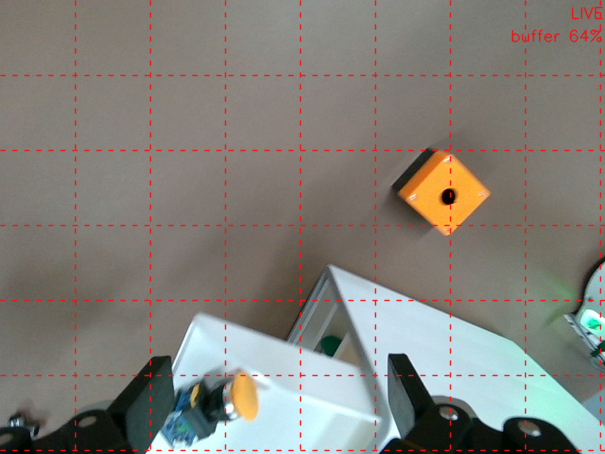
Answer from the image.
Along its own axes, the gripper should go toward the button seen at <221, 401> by 5.5 cm to the left and 9.3 cm down.
